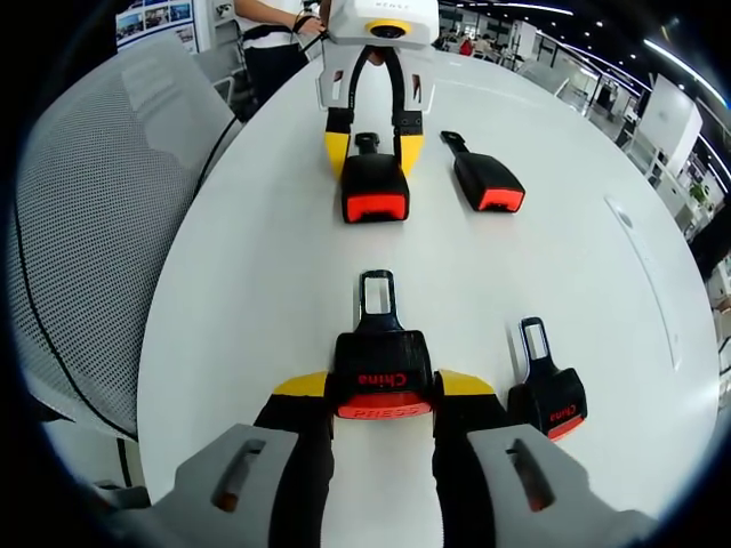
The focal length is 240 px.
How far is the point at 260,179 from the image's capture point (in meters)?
0.221

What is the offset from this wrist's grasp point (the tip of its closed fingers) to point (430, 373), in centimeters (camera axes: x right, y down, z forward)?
(2.4, -1.1, -1.3)

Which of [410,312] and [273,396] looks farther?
[410,312]

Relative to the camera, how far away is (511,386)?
0.404ft

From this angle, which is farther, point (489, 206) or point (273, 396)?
point (489, 206)

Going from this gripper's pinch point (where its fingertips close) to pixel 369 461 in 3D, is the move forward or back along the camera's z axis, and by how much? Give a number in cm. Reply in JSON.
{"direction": "back", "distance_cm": 2.4}

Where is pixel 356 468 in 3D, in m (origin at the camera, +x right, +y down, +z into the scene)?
(-0.009, 0.106, 0.099)

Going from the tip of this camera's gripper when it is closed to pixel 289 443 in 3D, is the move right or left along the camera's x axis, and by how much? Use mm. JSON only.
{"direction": "left", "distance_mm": 29}

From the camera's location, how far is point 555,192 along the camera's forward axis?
23.3 centimetres

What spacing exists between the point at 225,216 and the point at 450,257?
0.660ft

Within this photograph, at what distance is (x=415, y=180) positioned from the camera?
22.0 centimetres

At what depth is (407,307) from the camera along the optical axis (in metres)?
0.152

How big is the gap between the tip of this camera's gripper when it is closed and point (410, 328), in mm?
38

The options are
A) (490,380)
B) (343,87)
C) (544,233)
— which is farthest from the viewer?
(544,233)

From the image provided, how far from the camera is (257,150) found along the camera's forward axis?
257 millimetres

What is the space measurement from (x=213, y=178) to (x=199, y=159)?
4.8cm

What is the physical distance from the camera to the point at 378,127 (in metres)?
0.283

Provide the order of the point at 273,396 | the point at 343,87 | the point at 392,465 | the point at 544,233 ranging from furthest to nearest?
1. the point at 544,233
2. the point at 343,87
3. the point at 392,465
4. the point at 273,396

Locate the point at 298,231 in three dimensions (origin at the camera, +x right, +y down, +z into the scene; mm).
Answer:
(-59, -32, 183)

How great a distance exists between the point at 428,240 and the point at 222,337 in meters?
0.165

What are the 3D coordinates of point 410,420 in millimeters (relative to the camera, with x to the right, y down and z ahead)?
(20, 82, 115)

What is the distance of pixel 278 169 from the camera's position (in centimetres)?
23.0

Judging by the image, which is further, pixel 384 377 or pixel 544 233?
pixel 544 233

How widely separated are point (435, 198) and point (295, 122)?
0.249 m

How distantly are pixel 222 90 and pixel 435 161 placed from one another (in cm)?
168.2

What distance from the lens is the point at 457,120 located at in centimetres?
31.4

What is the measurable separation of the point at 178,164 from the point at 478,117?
457 millimetres
